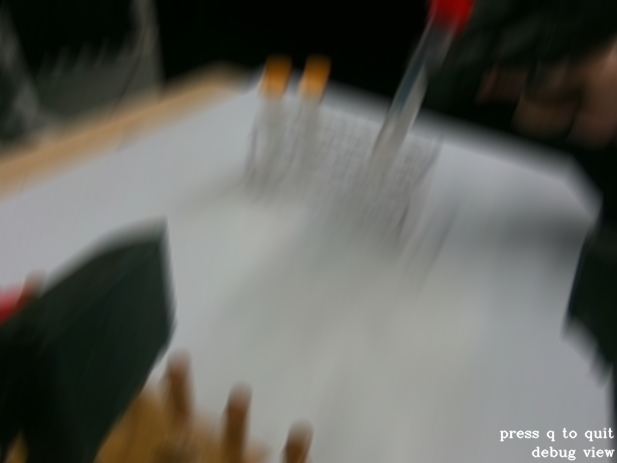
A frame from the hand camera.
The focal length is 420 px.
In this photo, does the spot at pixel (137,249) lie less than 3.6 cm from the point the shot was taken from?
No.

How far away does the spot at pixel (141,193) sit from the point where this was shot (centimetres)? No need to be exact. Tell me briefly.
Somewhere near 40 cm.

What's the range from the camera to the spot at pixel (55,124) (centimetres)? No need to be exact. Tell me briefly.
Depth: 174 cm.

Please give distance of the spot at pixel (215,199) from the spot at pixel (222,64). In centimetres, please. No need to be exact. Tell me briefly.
Somewhere around 127 cm.

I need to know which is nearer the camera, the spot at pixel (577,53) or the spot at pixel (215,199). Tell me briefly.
The spot at pixel (577,53), I think.

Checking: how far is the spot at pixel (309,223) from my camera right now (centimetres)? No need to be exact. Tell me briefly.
It's 39 cm away.

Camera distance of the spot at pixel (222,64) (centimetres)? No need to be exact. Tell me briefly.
The camera is 152 cm from the spot at pixel (222,64).

